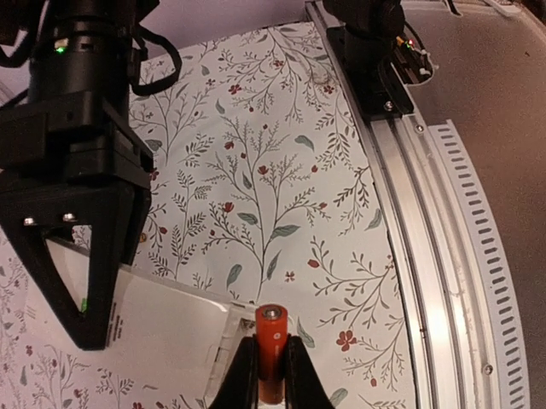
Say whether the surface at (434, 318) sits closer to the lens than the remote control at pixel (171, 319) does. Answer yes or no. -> No
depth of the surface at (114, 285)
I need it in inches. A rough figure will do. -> 4 inches
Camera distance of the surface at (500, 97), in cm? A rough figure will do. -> 32 centimetres
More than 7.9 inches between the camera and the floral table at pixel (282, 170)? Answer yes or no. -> Yes
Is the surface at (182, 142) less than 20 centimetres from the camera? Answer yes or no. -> No
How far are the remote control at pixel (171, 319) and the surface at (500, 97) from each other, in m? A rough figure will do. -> 0.47 metres
